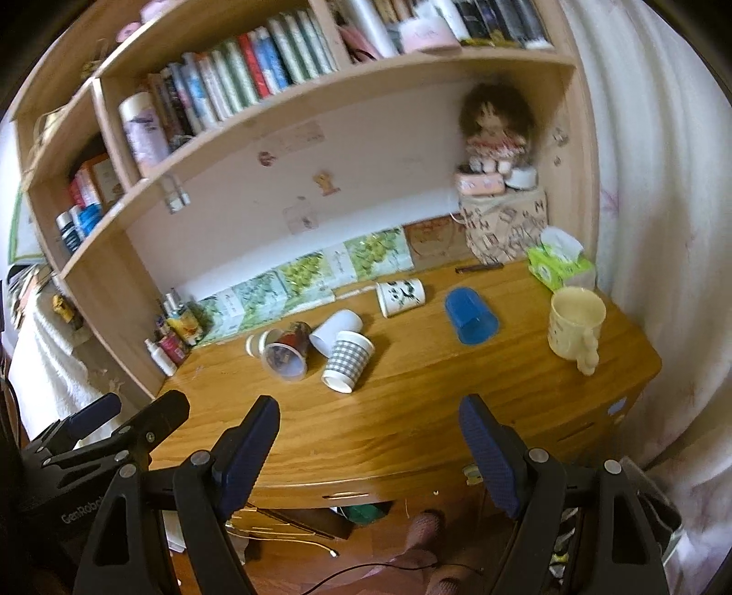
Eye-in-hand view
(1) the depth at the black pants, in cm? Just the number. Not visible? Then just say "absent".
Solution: absent
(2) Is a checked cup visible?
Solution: yes
